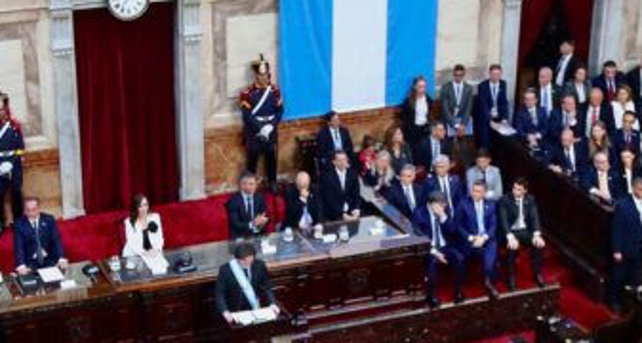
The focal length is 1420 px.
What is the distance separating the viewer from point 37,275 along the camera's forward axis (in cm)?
1434

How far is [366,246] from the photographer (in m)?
15.2

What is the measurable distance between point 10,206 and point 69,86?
1.66 m

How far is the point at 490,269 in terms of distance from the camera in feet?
51.8

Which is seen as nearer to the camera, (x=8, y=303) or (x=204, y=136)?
(x=8, y=303)

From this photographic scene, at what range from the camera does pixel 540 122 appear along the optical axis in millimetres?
18349

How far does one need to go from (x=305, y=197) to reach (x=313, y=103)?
274 centimetres

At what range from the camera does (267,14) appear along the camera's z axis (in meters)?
17.8

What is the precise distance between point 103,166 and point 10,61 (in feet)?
6.24

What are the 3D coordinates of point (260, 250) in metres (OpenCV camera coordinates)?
(-0.65, 0.84, 15.08)

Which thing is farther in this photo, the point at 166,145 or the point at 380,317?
the point at 166,145

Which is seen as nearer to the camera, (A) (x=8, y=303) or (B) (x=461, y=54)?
(A) (x=8, y=303)

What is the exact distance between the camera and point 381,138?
62.9 feet

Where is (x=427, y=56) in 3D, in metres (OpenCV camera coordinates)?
(1.39, -1.51, 18.85)

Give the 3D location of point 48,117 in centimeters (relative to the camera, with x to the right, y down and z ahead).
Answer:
(-333, -67, 1717)

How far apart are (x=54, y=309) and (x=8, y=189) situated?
3455 millimetres

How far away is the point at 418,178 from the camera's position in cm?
1832

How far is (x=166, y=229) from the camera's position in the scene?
17431 millimetres

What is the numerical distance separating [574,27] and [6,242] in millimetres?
8372

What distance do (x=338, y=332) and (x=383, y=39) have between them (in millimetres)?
4862

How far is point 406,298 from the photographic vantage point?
1552 cm
